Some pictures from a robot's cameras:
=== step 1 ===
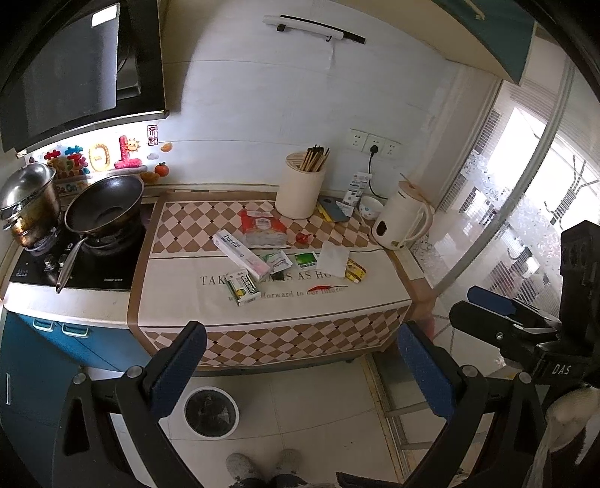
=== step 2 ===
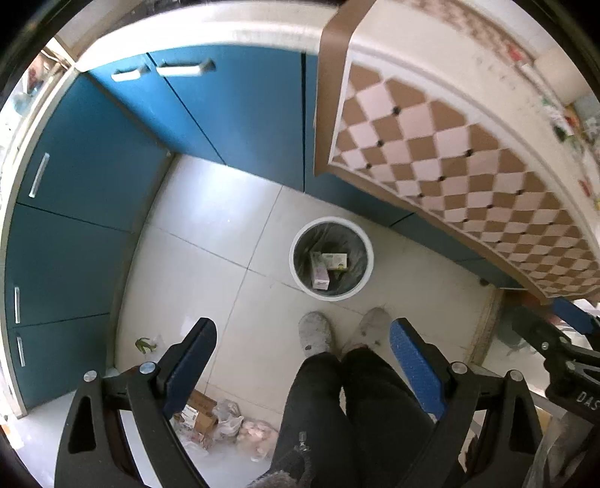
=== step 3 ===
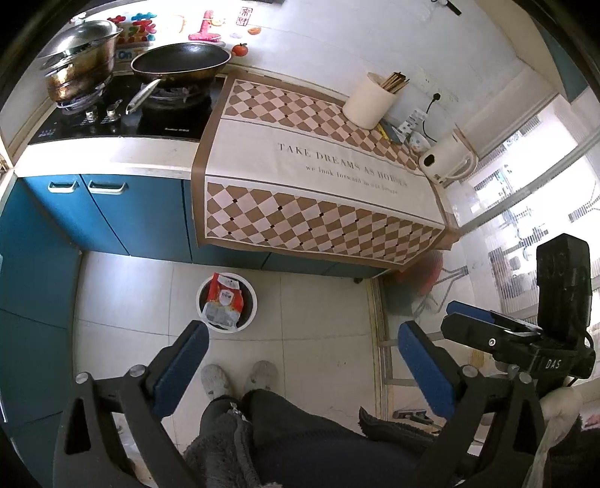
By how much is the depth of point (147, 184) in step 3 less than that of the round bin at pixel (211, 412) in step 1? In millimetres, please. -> 378 millimeters
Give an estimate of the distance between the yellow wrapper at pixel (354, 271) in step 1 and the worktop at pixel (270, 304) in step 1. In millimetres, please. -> 292 millimeters
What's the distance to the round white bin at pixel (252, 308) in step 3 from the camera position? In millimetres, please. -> 907 millimeters
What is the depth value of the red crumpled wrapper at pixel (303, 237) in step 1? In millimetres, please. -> 790 millimeters
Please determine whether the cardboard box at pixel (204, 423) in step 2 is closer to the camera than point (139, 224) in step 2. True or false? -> True
